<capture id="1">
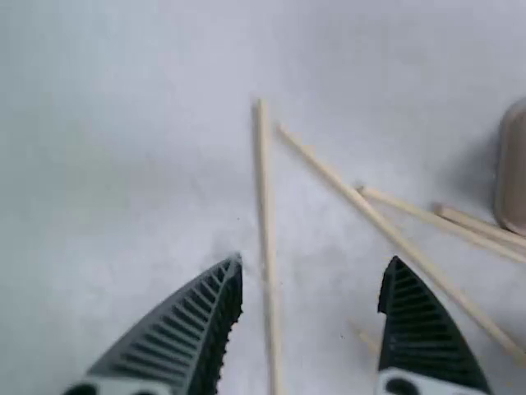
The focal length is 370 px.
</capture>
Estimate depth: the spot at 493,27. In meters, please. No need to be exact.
0.16 meters
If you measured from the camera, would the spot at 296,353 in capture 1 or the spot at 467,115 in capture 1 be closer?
the spot at 467,115 in capture 1
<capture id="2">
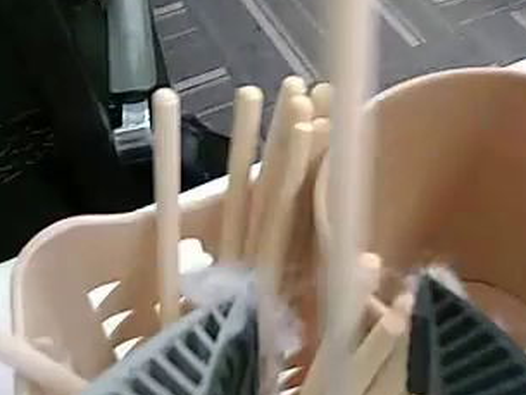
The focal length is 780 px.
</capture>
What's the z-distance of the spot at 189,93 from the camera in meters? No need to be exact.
1.40 meters
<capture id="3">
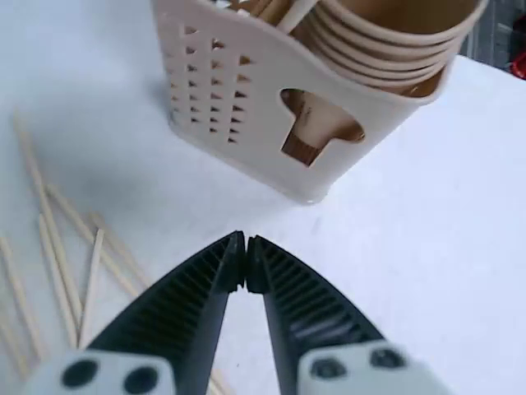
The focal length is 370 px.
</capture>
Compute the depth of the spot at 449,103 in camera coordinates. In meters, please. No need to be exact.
0.37 meters
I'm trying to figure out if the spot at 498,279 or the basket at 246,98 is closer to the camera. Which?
the basket at 246,98
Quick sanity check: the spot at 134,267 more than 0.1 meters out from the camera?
yes
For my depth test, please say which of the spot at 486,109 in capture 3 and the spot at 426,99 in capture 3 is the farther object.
the spot at 486,109 in capture 3
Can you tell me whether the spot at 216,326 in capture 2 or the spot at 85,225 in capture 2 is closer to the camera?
the spot at 216,326 in capture 2
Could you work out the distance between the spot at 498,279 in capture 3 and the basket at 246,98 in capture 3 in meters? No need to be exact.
0.27 meters
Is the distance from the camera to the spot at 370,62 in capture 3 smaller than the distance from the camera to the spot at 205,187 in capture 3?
yes
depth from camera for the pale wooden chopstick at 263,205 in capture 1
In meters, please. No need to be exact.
0.18 meters
